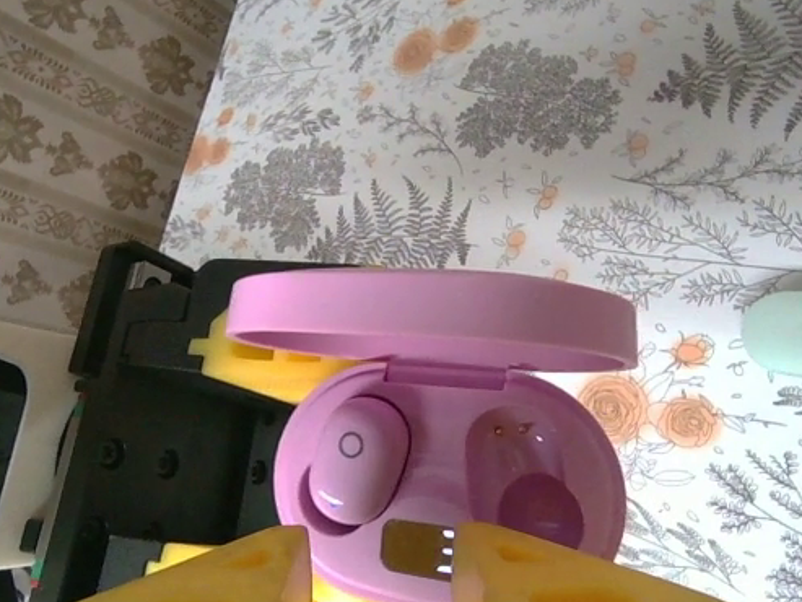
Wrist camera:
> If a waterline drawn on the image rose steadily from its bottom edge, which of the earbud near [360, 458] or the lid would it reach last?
The lid.
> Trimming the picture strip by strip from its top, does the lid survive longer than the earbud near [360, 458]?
No.
